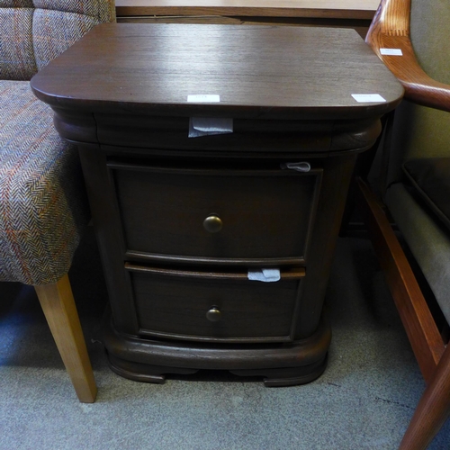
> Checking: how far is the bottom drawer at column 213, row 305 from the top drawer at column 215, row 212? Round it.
The distance is about 23 cm.
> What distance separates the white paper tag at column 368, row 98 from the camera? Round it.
Maybe 92 cm.
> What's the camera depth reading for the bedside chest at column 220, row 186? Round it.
102 cm from the camera.
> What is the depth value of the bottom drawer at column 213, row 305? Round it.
119 cm from the camera.
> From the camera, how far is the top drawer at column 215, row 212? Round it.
It's 105 cm away.
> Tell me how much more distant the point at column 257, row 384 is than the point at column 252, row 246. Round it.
I'd say 25 cm.
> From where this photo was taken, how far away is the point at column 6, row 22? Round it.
The camera is 133 cm from the point at column 6, row 22.
